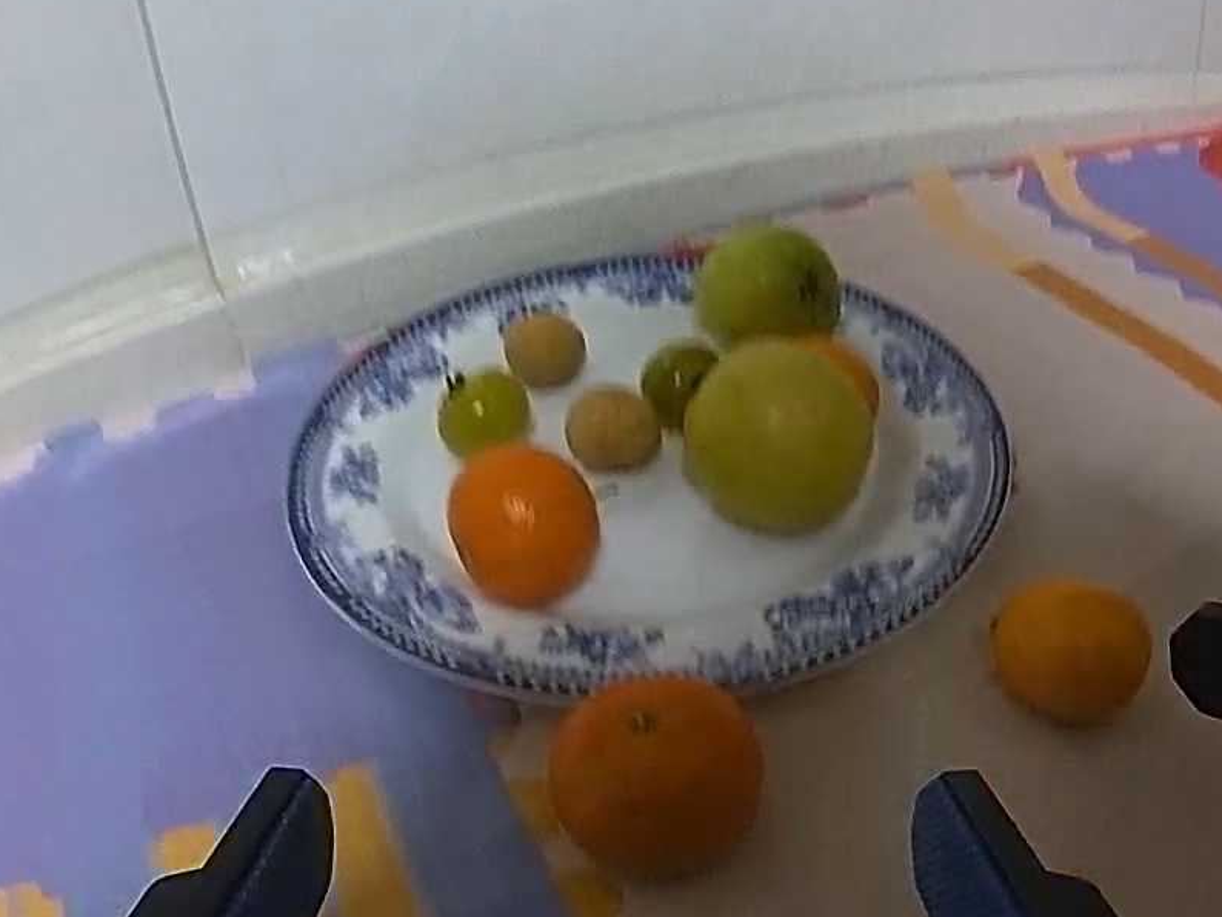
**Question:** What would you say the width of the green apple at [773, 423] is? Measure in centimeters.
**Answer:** 4.8 cm

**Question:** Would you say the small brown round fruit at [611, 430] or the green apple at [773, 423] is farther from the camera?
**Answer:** the small brown round fruit

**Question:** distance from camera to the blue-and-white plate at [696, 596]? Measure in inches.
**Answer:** 9.4 in

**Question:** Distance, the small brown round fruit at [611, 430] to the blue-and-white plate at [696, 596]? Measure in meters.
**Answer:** 0.061 m

